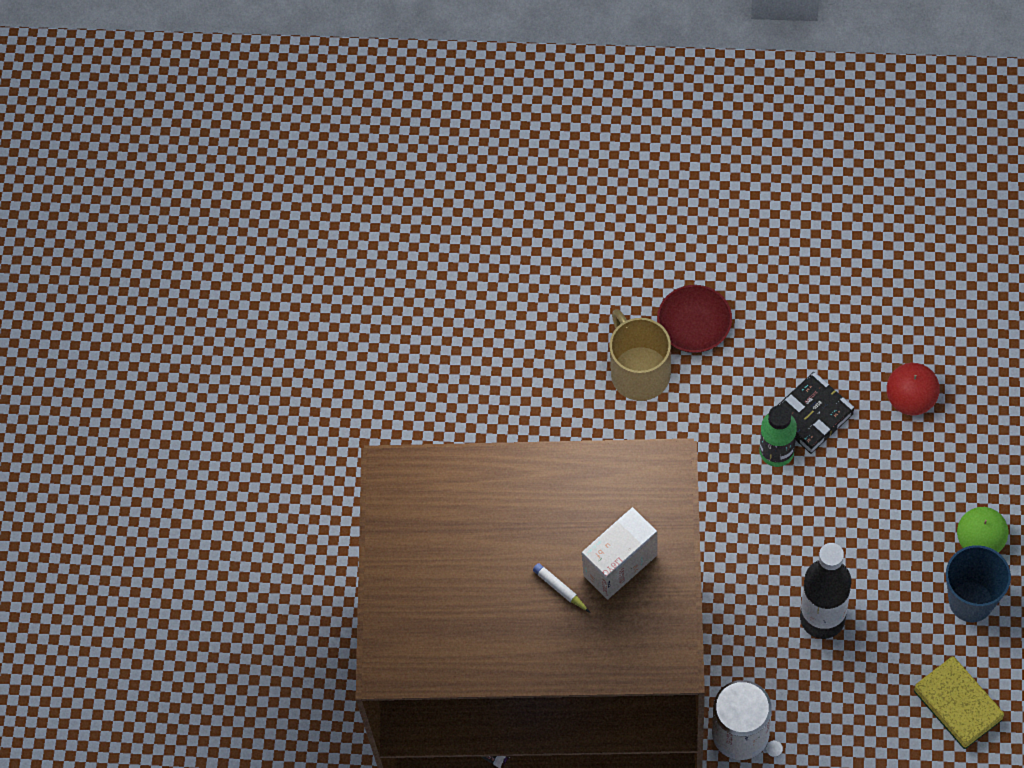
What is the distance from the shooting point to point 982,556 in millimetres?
3687

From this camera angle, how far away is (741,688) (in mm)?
3593

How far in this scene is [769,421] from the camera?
374.1cm

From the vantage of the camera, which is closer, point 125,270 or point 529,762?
point 529,762

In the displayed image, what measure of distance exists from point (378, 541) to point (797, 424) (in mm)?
747

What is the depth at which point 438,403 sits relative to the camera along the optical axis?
390.1 centimetres

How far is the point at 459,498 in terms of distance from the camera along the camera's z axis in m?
3.351

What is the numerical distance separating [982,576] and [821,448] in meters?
0.284

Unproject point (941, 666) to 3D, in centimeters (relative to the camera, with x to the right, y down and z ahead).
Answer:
(55.7, 36.7, 367.9)

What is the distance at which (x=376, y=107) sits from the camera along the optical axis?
410.2cm

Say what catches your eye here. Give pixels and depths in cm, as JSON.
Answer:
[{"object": "bottle", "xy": [826, 594], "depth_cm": 359.4}, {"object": "mug", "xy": [639, 357], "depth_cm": 391.0}]

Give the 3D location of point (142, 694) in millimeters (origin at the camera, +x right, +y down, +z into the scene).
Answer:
(-488, 410, 3747)

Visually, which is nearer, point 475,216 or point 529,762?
point 529,762

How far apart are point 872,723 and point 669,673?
1.737 feet

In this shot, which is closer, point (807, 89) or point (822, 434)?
point (822, 434)

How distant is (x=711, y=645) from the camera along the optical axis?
147.02 inches

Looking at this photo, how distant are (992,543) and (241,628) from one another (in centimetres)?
100.0

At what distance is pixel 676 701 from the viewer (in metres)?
3.465
